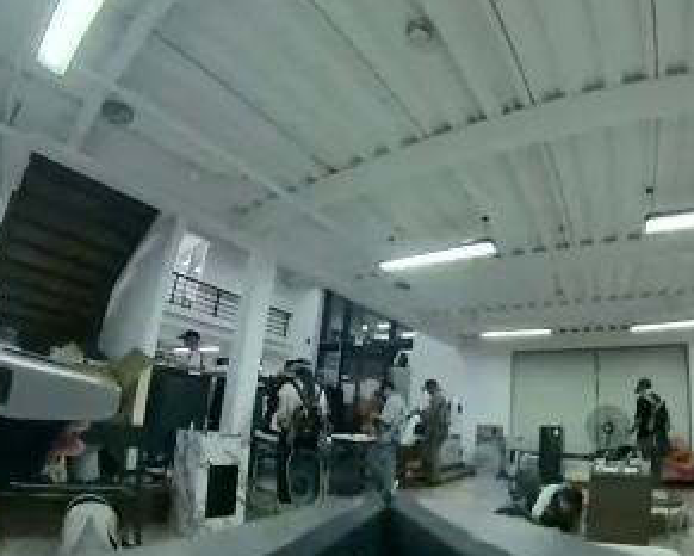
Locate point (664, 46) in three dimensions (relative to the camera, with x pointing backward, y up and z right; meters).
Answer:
(-1.273, 1.262, 1.560)

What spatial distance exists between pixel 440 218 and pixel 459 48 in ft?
5.755

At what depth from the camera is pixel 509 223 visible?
3157 millimetres

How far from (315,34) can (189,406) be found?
3.122 metres

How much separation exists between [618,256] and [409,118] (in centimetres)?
269.4

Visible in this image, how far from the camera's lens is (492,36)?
157.6 cm

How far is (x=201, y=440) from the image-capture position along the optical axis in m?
2.533

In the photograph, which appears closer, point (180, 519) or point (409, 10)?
point (409, 10)

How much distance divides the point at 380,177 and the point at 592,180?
164.3 centimetres

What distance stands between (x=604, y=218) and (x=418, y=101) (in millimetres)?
2056

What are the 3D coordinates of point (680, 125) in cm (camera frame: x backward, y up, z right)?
(-163.6, 105.0, 205.5)

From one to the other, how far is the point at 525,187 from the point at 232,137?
2.298 m

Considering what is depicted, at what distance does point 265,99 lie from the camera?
7.353 ft

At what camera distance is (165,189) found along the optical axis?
3.098m

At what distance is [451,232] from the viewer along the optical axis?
11.495ft

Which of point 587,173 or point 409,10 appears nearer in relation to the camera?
point 409,10

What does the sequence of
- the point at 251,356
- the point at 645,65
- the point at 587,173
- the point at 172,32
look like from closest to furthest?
the point at 645,65, the point at 172,32, the point at 587,173, the point at 251,356

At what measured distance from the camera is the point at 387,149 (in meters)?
2.547

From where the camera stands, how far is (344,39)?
5.794ft

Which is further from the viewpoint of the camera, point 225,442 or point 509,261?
point 509,261

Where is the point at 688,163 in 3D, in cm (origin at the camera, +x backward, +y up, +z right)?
(-187.1, 91.4, 239.6)

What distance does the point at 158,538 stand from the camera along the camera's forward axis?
2164 millimetres

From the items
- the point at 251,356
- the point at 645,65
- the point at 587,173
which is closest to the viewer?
the point at 645,65
